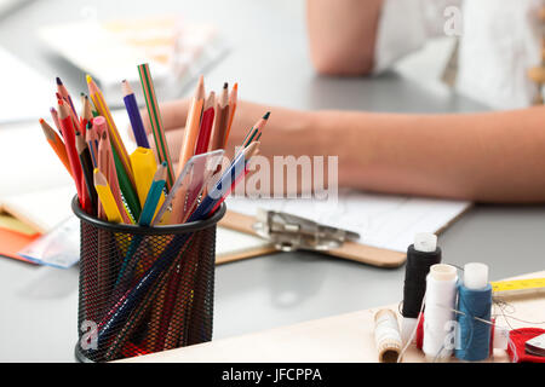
In this picture, how far from the camera is the orange pencil at pixel (189, 145)?
Options: 1.579 m | 0.776 m | 0.544 m | 1.107 m
0.776 m

Tell me the distance from the camera to the red pencil at pixel (72, 152).
Options: 1.177 m | 2.960 m | 0.742 m | 1.867 m
0.742 m

What is the true 3D distance from the yellow pencil at pixel (110, 127) to the black mesh pencil holder at pixel (144, 287)?
Options: 0.103 m | 0.194 m | 0.055 m
0.103 m

